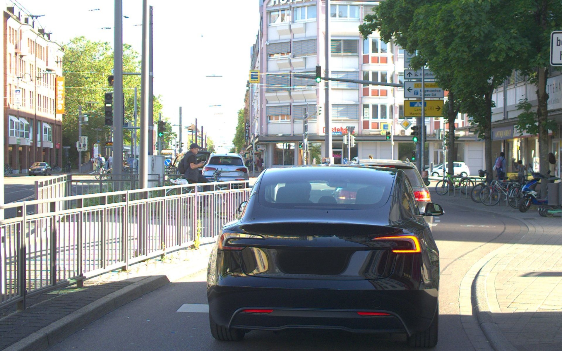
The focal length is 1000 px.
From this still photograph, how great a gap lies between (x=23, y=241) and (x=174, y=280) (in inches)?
121

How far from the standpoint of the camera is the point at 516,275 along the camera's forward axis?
13.0 meters

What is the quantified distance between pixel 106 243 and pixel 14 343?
11.1 ft

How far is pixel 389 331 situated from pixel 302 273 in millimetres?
743

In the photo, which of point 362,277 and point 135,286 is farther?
point 135,286

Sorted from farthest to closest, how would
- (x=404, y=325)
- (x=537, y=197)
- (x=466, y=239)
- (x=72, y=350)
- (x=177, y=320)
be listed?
(x=537, y=197) > (x=466, y=239) > (x=177, y=320) > (x=72, y=350) > (x=404, y=325)

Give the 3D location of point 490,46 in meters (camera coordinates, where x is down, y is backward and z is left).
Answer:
(-3.48, -27.89, -5.87)

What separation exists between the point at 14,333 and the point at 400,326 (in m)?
3.02

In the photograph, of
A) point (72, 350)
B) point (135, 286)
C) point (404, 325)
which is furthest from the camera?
point (135, 286)

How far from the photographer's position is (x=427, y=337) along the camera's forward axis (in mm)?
7468

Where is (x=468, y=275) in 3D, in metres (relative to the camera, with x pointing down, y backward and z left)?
(1.33, -12.93, -2.44)

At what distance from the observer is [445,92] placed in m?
48.8

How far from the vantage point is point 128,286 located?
10.8 m

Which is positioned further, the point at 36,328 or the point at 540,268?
the point at 540,268

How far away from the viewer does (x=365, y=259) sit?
24.0ft

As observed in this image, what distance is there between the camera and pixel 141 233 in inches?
468

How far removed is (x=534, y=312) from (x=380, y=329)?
3313 millimetres

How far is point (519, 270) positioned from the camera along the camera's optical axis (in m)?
13.6

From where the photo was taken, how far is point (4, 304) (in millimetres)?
8251

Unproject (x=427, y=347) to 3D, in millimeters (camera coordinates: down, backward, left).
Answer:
(1282, -7384, -1091)

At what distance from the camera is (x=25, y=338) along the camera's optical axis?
7717 mm

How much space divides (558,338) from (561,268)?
5635 millimetres

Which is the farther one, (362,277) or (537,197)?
(537,197)
